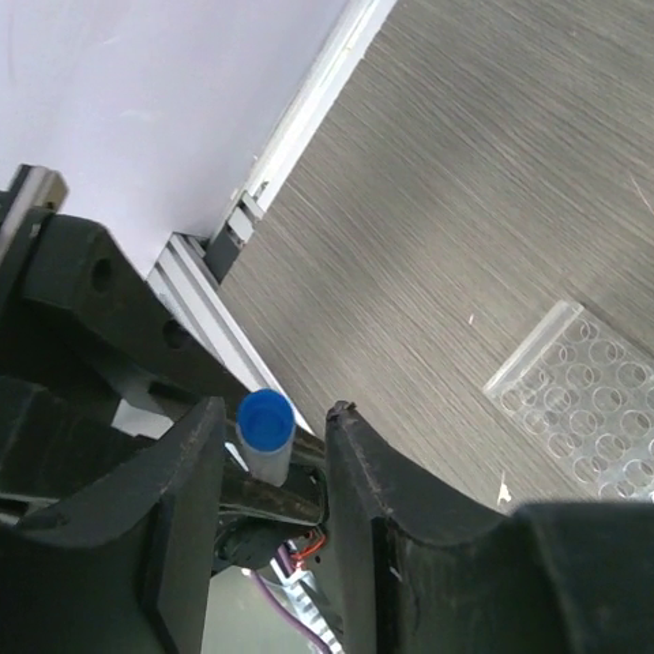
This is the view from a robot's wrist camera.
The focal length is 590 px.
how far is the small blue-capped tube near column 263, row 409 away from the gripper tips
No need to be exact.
roughly 2cm
